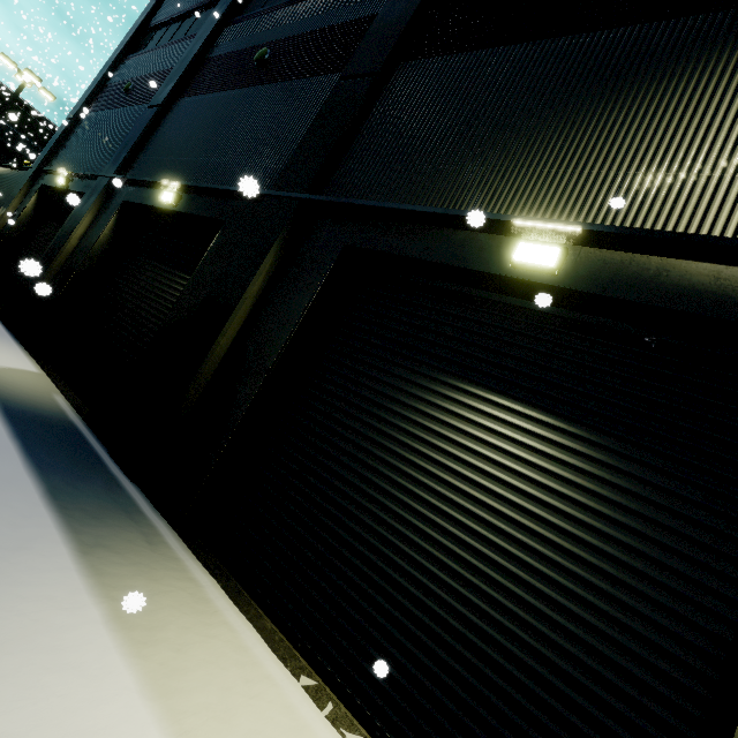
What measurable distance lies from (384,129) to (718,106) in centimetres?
404

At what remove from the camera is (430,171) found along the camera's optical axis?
5.01 meters

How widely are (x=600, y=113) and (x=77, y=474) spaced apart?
7.57m

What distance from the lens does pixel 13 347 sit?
27.3 ft

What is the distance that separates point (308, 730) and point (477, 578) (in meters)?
1.78

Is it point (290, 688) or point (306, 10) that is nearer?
point (290, 688)

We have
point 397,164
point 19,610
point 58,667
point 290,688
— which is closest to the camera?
point 58,667

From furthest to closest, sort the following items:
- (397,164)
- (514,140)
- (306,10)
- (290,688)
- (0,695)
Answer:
(306,10) > (397,164) > (514,140) > (290,688) > (0,695)

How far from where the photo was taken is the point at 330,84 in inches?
277

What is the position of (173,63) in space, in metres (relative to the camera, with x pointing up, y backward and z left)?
(9.98, -12.08, 6.40)

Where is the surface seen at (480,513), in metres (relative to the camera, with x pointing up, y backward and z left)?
(-1.39, -3.54, -1.07)

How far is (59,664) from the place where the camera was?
2395mm

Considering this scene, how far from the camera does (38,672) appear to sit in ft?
7.45

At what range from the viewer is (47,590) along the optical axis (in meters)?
2.84

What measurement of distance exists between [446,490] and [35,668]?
3.28 m

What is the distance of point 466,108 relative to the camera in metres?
5.13

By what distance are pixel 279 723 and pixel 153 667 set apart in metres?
1.03

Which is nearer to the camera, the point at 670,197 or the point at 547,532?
the point at 547,532

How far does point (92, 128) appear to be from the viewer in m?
13.7

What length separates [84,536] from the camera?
362 centimetres

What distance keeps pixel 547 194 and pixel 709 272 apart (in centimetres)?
173

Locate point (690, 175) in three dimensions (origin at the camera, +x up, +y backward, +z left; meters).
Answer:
(1.81, -3.46, -3.01)

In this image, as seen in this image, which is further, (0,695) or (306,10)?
(306,10)
